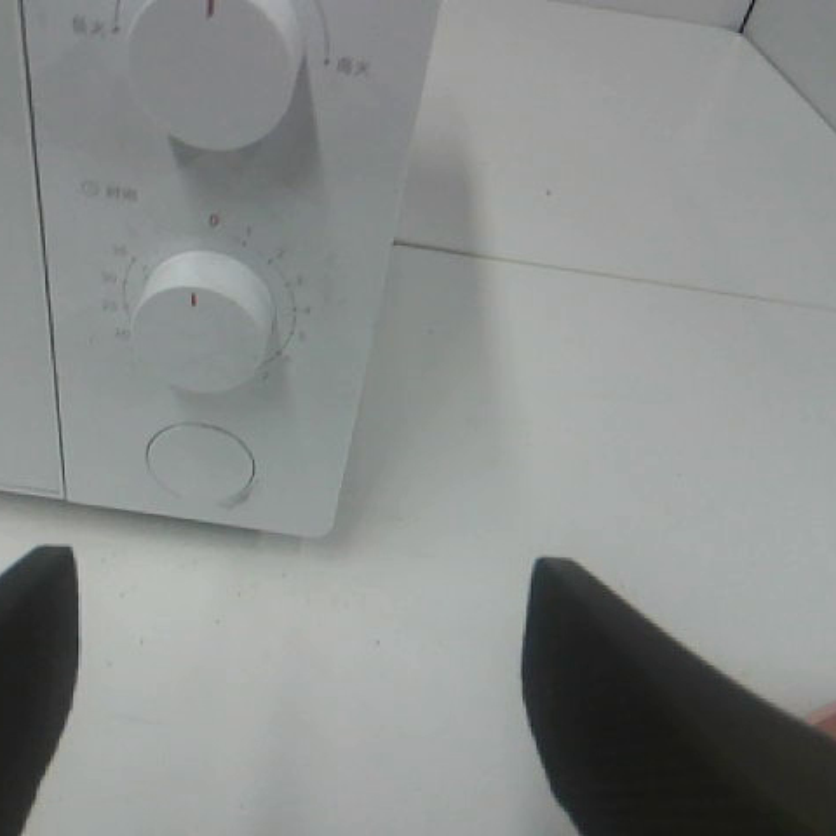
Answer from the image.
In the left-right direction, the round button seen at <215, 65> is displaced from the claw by 2 cm to the left.
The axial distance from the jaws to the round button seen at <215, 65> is 10 cm.
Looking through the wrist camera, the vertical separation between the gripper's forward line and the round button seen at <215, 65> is 7 cm up.
